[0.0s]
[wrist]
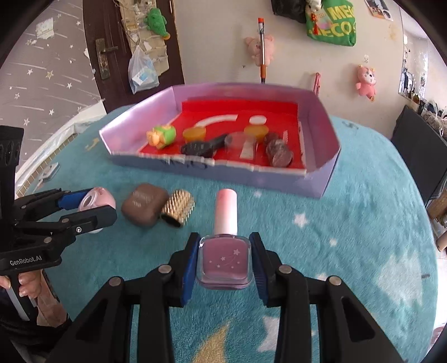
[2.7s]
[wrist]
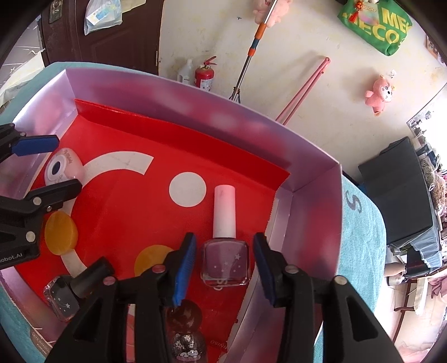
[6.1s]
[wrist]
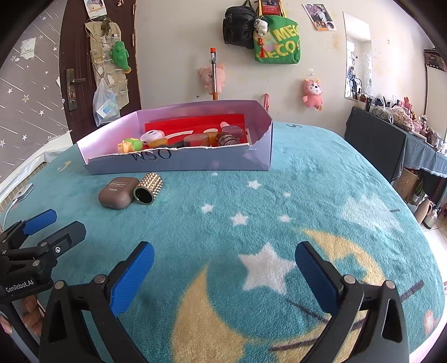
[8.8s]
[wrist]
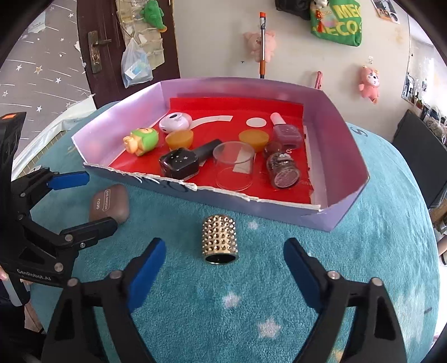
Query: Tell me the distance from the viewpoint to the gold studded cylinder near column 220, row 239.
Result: 11.4 cm
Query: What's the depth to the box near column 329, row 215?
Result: 10.7 cm
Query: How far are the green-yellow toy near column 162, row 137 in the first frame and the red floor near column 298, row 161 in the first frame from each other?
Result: 19.9 cm
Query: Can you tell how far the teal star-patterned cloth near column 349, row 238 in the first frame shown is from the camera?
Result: 13.1 cm
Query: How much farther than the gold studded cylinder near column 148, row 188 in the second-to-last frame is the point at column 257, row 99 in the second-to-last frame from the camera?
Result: 97.4 cm
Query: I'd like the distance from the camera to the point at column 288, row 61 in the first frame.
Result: 83.8 cm
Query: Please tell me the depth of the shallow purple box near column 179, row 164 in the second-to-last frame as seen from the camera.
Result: 21.7 cm
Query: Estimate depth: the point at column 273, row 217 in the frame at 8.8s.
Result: 13.5 cm
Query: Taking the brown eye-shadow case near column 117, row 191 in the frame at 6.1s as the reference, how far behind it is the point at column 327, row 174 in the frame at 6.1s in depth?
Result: 4.2 cm
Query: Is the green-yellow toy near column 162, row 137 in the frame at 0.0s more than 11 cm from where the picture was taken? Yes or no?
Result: yes
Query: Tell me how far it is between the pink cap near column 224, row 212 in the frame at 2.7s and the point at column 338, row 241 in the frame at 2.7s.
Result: 8.2 cm
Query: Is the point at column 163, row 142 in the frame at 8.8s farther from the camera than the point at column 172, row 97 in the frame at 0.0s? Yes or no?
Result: no
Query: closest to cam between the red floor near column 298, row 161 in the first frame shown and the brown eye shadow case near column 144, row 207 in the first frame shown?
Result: the brown eye shadow case
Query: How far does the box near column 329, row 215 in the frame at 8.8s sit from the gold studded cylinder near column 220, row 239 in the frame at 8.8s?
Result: 8.1 cm
